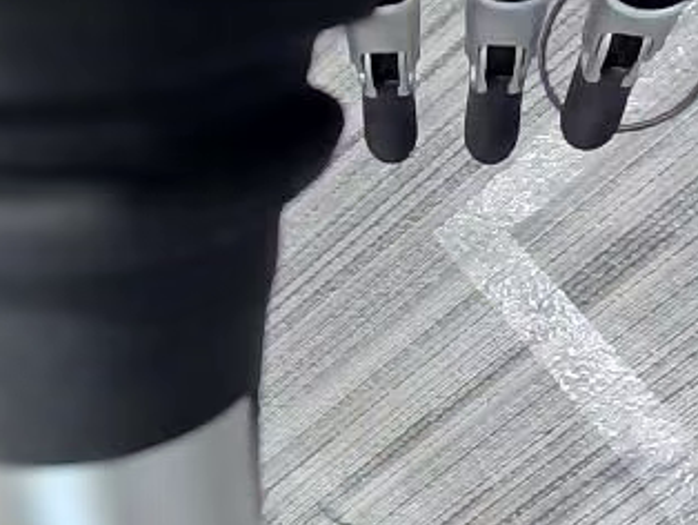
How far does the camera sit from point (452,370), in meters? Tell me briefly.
Around 0.609 meters.

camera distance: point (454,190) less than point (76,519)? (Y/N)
N.

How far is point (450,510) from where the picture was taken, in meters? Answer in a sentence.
It's roughly 0.582 meters from the lens.

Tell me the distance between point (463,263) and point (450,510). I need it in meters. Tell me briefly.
0.220 meters or so.

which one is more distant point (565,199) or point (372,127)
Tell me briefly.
Point (565,199).

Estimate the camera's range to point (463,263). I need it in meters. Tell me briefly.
Somewhere near 0.629 meters.

